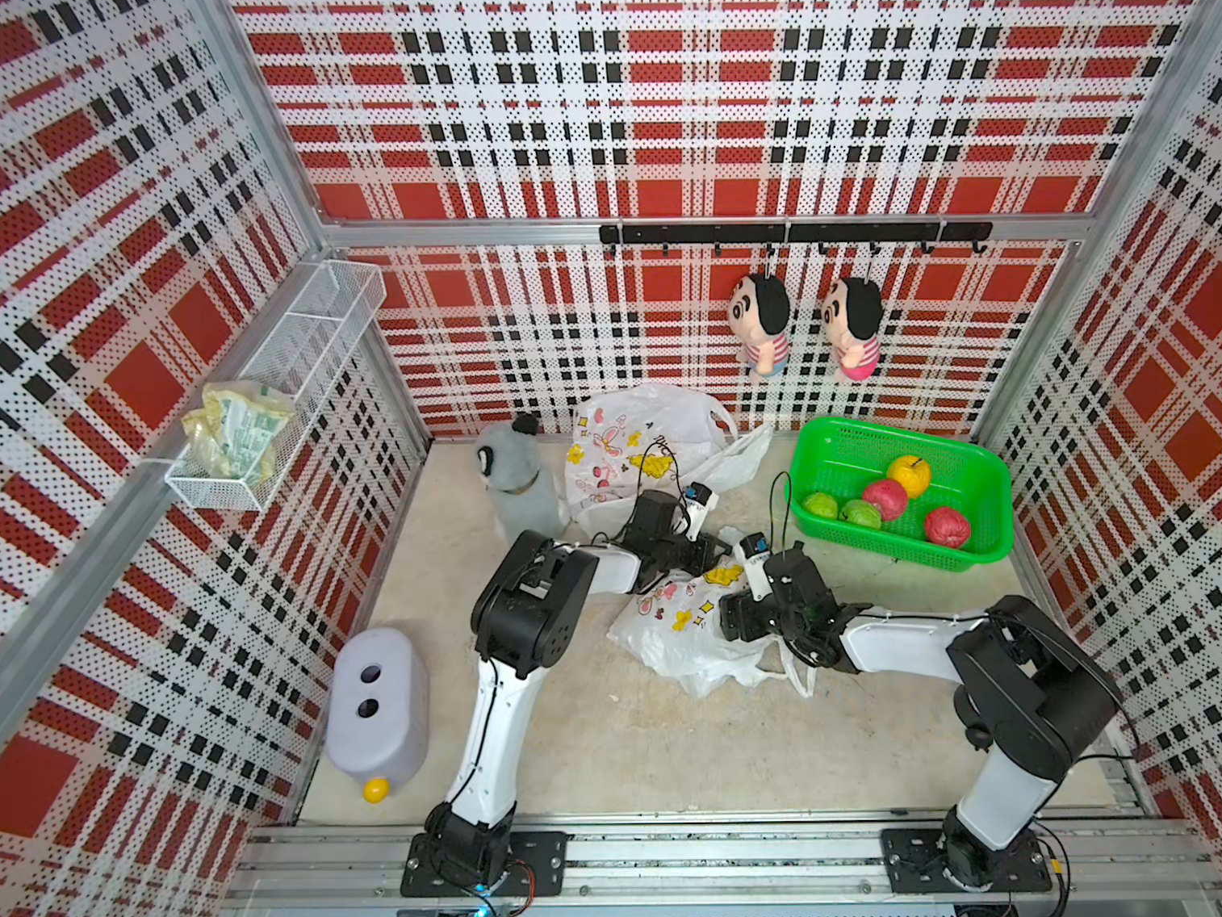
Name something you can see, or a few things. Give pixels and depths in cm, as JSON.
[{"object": "pink-dressed hanging doll", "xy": [852, 311], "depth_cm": 94.0}, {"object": "black hook rail", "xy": [924, 236], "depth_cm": 90.3}, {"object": "blue-dressed hanging doll", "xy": [759, 306], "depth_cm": 92.5}]
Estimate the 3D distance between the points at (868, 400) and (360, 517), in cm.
100.9
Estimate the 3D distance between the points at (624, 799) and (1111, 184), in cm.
112.2
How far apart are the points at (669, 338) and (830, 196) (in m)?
0.363
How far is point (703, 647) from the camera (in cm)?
84.2
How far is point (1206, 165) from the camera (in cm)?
74.9
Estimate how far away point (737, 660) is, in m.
0.843
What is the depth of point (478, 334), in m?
1.087
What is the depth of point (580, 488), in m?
1.129
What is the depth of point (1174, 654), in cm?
80.3
